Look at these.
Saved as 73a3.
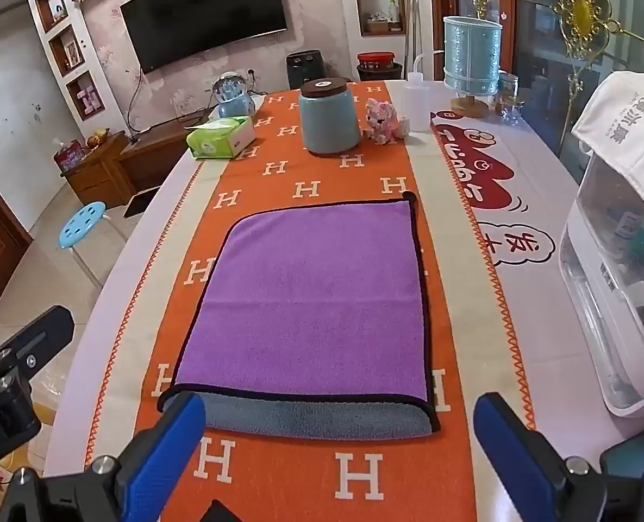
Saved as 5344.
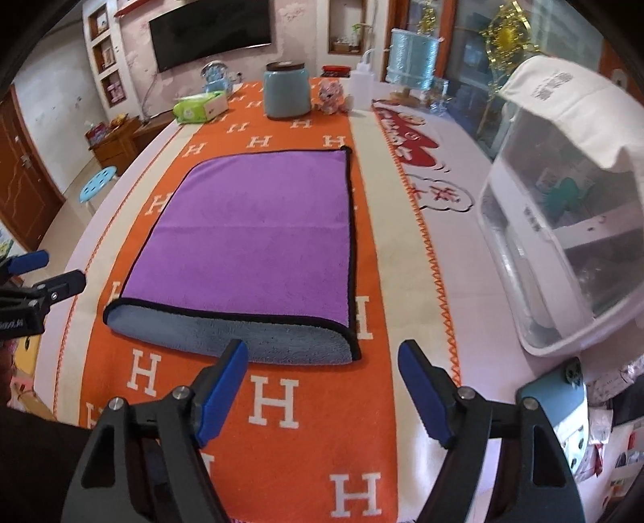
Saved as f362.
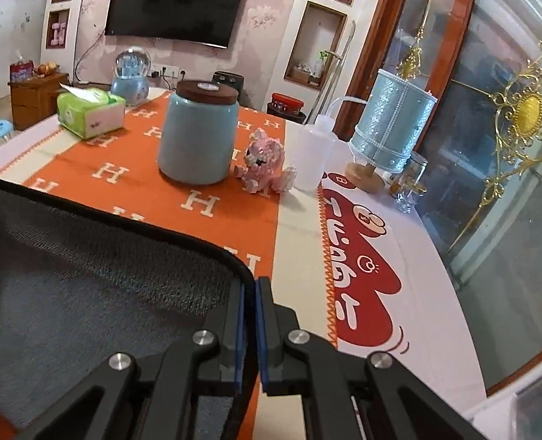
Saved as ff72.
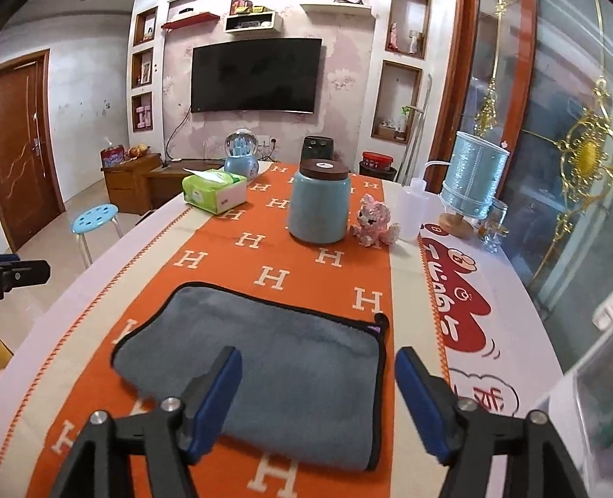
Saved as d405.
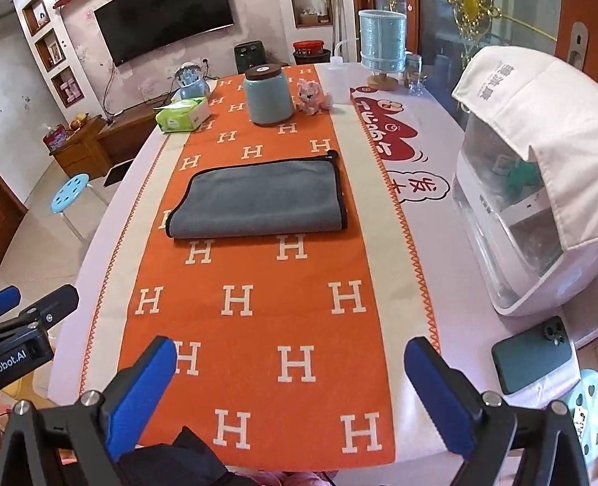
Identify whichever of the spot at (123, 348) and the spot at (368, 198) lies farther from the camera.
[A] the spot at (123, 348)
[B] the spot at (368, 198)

B

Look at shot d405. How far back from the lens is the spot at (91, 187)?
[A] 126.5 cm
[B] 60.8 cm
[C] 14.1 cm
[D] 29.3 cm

A

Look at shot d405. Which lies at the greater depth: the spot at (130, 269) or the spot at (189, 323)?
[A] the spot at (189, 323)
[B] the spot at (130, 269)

B

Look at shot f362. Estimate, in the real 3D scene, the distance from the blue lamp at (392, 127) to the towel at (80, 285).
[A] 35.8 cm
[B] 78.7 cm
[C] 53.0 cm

C

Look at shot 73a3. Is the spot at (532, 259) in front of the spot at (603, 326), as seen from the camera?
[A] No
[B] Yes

A

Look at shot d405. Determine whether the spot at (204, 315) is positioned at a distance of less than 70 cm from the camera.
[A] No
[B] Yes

B

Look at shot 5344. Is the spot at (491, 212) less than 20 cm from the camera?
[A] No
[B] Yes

A

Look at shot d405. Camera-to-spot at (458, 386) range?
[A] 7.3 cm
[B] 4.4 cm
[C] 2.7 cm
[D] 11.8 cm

A

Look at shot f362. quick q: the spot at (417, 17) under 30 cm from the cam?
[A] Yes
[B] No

B

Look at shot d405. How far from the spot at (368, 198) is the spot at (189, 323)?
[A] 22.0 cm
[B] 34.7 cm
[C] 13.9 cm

B

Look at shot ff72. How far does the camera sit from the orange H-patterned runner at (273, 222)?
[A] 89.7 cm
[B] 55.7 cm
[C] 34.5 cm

B

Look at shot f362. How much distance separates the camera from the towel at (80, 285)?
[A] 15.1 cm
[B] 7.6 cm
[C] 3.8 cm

A

